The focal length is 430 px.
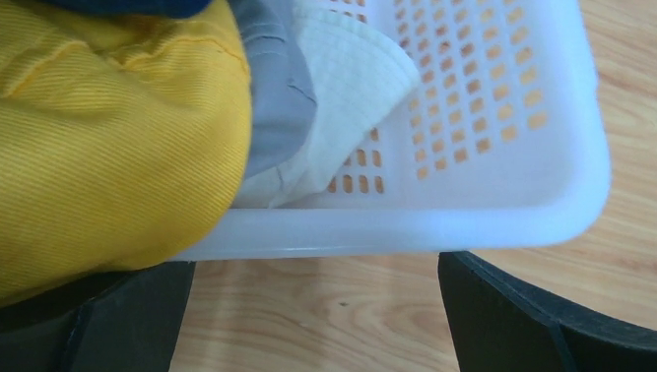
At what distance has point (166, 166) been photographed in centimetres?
8.4

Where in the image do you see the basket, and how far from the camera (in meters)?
[503, 104], 0.178 meters

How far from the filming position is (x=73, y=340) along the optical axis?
2.98 inches

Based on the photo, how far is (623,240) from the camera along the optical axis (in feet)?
0.95

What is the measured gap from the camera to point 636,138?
32.3cm

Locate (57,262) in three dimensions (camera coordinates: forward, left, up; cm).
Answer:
(7.9, 5.2, -1.5)

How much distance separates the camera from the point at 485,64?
188 millimetres

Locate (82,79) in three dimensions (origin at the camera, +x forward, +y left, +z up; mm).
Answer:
(86, 51, 22)

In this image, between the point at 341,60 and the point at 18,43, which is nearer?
the point at 18,43

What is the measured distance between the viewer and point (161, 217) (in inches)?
3.44

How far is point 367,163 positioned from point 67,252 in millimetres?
165

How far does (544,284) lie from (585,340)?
21.5 cm

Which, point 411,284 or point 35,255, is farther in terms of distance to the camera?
point 411,284

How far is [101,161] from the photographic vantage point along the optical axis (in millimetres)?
76

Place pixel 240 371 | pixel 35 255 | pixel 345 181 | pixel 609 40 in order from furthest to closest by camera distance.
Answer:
pixel 609 40
pixel 345 181
pixel 240 371
pixel 35 255

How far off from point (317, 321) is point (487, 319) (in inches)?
4.89

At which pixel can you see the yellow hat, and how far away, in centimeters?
[40,153], 7.0 centimeters

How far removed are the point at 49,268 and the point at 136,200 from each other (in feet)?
0.07

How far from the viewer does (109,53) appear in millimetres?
96
